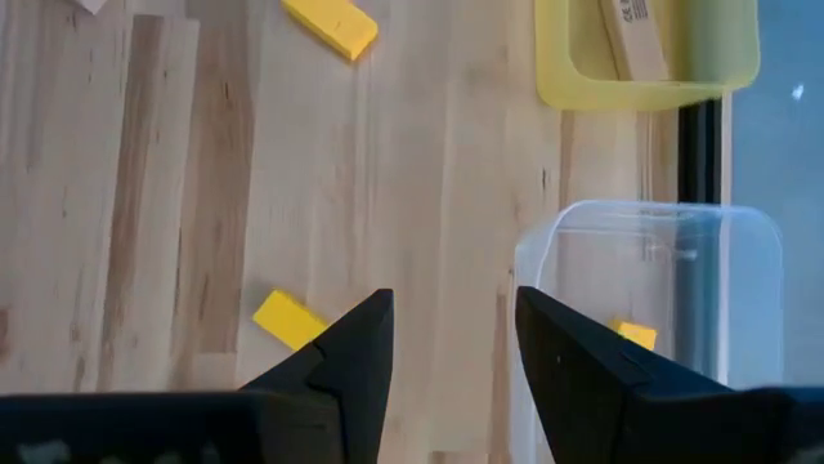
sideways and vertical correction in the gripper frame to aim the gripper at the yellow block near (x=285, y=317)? left by 9.9 centimeters and down by 9.2 centimeters
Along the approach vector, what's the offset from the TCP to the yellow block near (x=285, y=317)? about 14.1 centimeters
